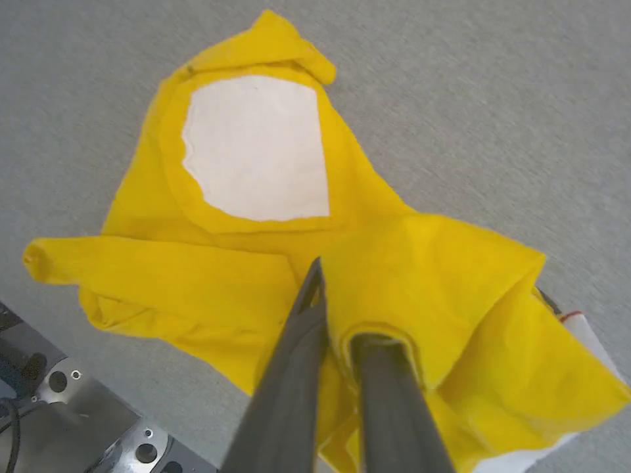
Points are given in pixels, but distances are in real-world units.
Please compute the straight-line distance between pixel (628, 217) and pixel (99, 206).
29.6 centimetres
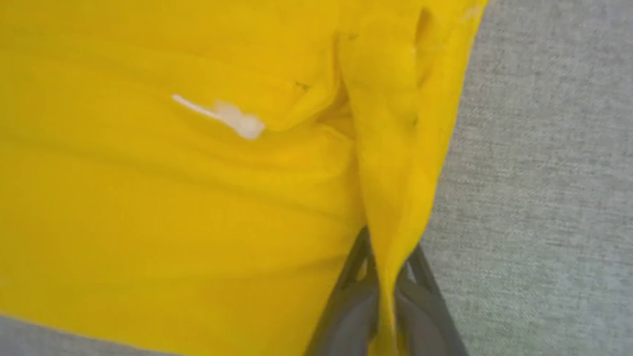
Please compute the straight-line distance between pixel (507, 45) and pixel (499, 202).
4.3 centimetres
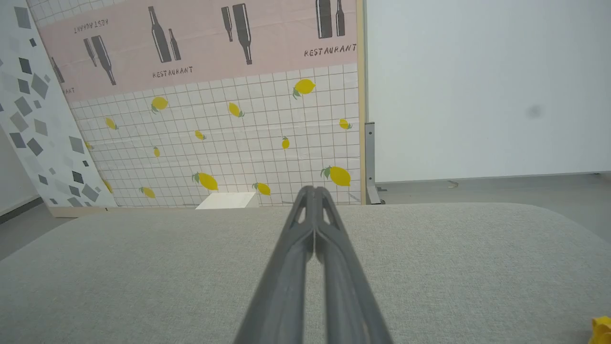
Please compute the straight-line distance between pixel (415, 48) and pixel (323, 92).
41.7 centimetres
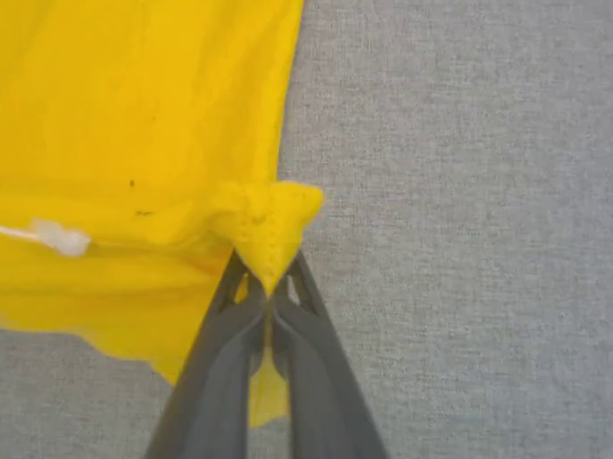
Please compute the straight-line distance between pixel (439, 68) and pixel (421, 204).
5.9 centimetres
